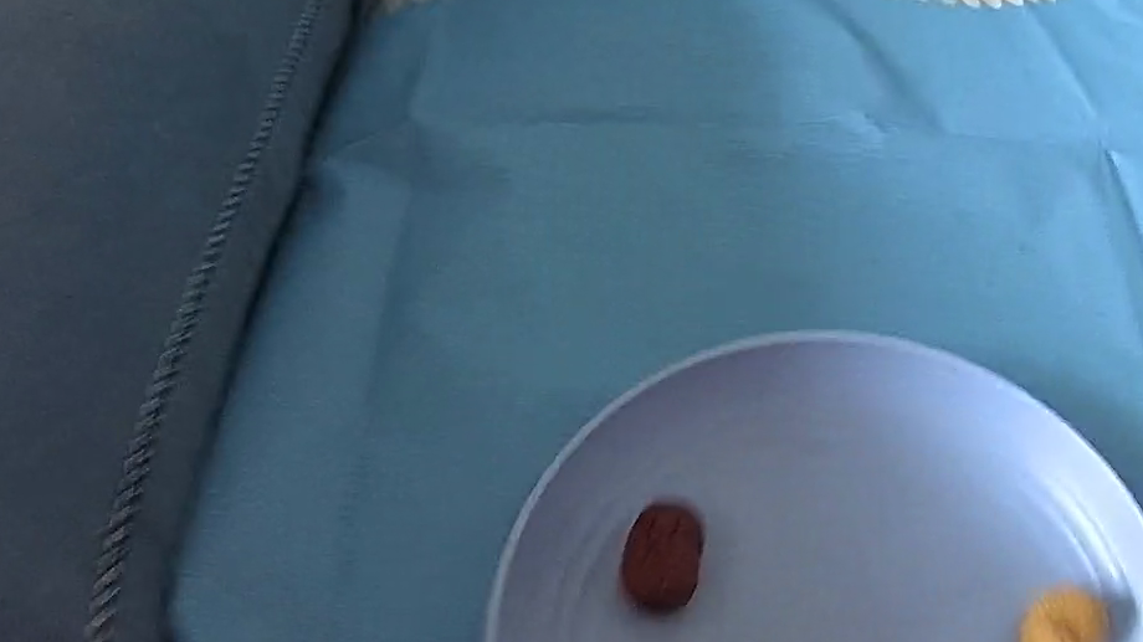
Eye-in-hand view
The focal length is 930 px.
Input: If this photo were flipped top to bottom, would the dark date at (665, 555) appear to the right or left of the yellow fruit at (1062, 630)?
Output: Left.
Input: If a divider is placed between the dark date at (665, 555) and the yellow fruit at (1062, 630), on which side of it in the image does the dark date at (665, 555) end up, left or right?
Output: Left.
